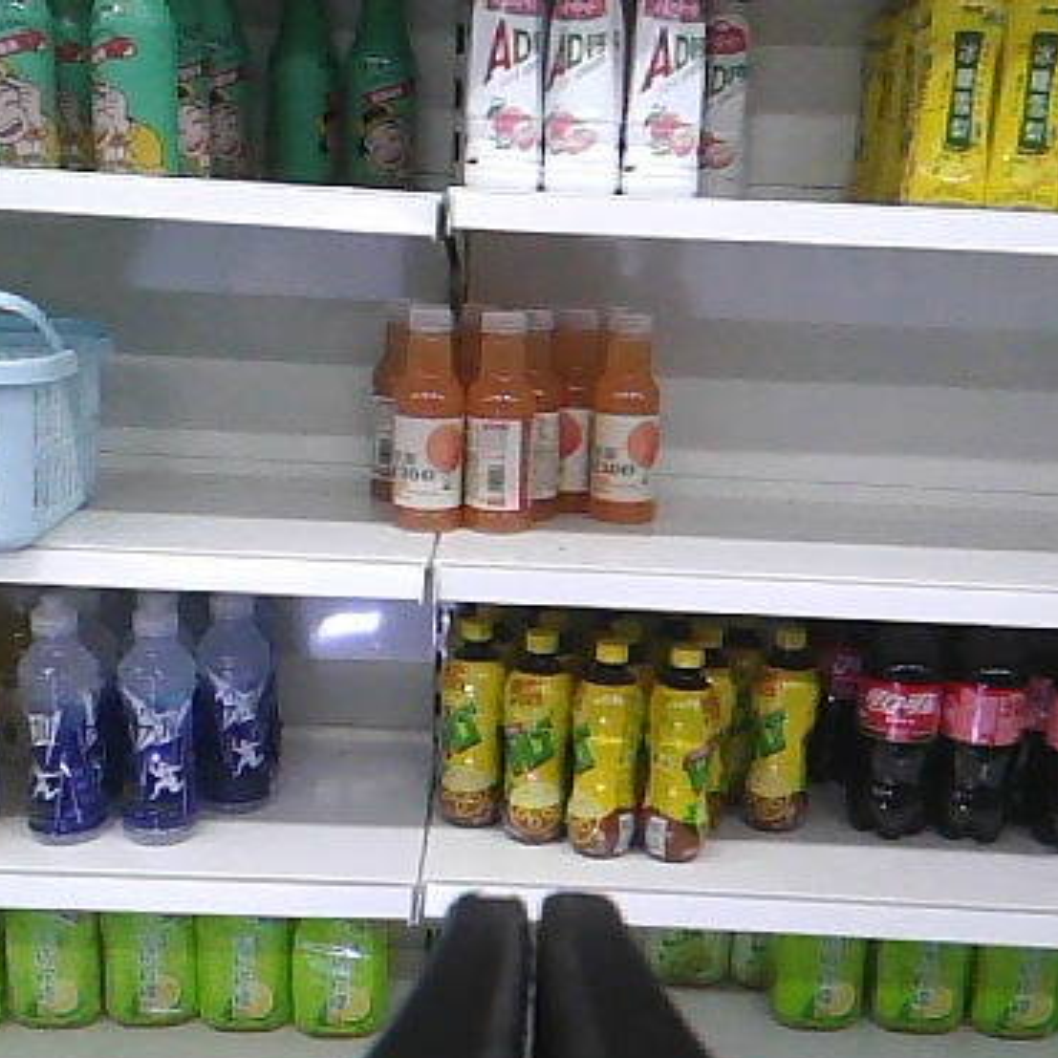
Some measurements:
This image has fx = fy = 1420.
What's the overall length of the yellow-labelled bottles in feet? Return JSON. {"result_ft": 0.7}
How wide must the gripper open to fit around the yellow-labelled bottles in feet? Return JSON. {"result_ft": 0.2}
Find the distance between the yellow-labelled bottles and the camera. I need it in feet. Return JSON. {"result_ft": 4.2}
